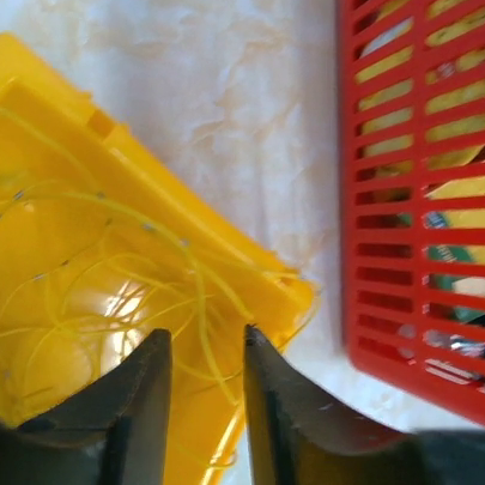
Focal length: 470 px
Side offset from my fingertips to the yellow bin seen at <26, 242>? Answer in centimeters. About 7.7 centimeters to the left.
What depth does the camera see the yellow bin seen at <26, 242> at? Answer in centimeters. 20.1 centimeters from the camera.
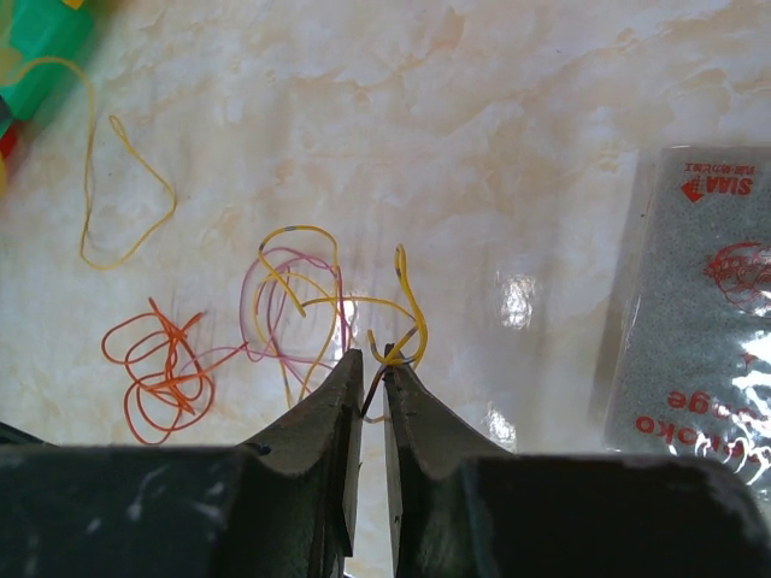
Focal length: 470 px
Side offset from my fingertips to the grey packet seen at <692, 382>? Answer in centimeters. About 10.7 centimeters to the right.
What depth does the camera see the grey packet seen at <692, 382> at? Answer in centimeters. 15.7 centimeters from the camera.
